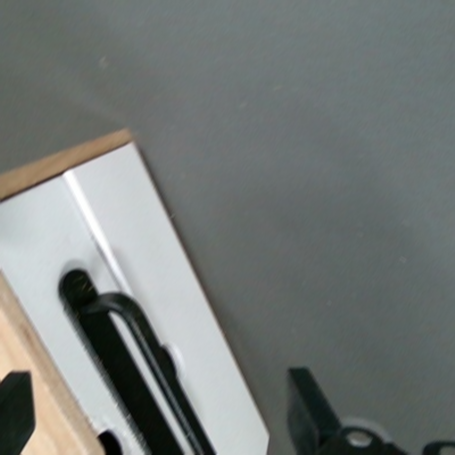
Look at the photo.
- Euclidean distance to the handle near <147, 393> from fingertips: 11.5 centimeters
